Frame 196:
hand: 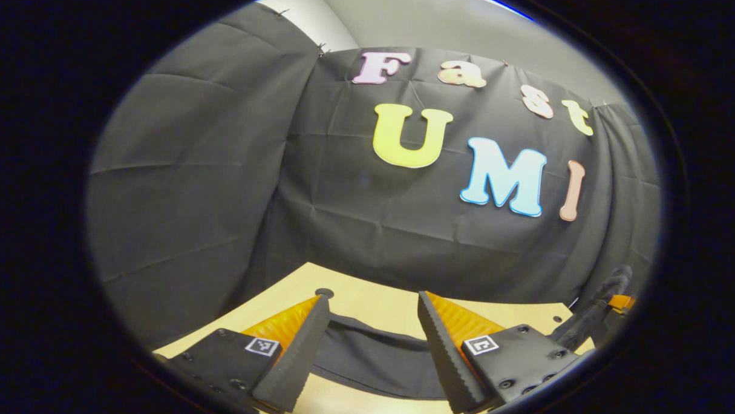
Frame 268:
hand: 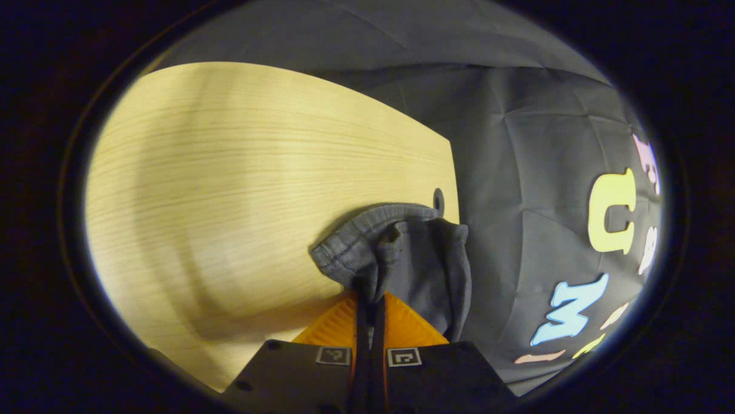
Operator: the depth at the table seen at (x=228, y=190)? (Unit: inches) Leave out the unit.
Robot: 3.7
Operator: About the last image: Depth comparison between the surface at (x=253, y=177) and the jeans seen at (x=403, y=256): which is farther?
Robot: jeans seen at (x=403, y=256)
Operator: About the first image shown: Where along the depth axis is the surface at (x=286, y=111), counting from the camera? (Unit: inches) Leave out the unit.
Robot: 38.9
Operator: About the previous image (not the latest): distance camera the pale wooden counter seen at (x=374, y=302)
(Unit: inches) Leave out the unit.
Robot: 22.8
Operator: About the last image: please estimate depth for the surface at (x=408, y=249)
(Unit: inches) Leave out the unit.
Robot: 7.8
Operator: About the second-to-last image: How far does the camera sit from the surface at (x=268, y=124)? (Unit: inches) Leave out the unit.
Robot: 35.9
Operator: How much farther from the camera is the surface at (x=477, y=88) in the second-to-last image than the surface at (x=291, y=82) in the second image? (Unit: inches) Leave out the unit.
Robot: 22.2
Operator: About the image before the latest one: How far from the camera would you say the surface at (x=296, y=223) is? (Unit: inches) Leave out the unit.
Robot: 42.4
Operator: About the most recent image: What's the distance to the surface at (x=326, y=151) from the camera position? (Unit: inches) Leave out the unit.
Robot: 6.1
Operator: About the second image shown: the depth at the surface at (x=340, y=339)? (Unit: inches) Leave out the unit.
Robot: 3.1
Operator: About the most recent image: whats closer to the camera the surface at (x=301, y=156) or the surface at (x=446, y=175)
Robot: surface at (x=301, y=156)
